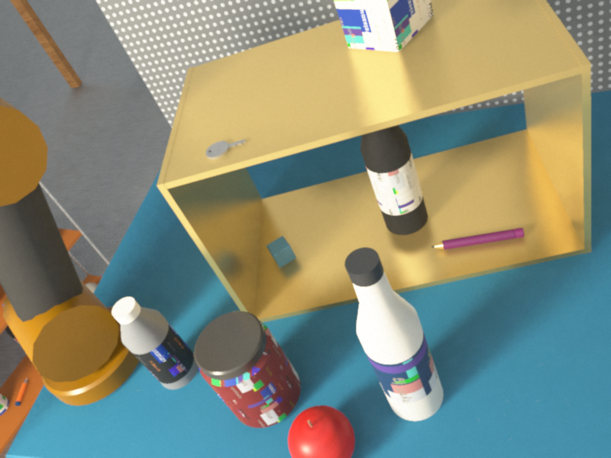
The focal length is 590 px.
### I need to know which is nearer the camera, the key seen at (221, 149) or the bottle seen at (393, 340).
The bottle

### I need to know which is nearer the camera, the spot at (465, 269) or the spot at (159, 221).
The spot at (465, 269)

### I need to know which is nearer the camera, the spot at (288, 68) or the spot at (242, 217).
The spot at (288, 68)

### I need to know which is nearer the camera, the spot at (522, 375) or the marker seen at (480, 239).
The spot at (522, 375)

